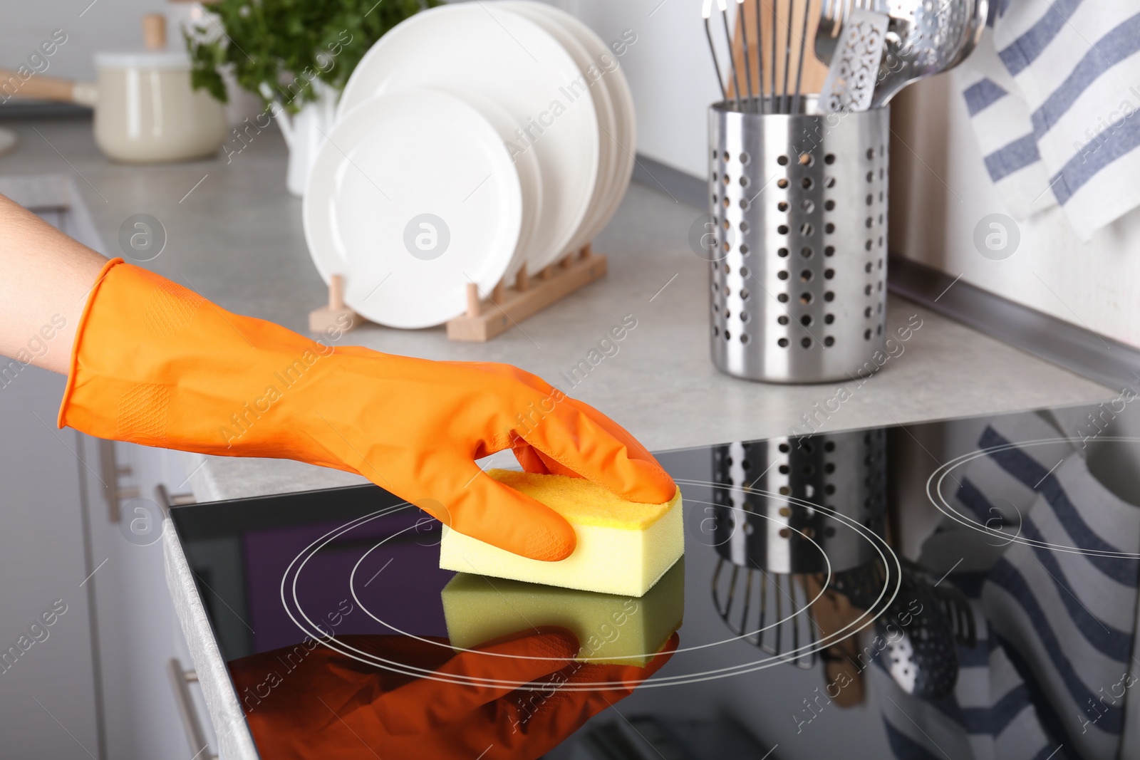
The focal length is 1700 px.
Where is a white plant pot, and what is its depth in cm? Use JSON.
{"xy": [307, 133], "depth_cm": 158.9}
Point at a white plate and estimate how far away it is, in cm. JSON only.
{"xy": [412, 206], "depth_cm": 116.1}
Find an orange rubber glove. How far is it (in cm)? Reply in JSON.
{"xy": [342, 409], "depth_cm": 78.3}
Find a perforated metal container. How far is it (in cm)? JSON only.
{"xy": [798, 243], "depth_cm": 98.7}
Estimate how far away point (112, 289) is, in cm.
77.3
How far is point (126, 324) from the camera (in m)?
0.771
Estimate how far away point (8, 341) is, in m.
0.791
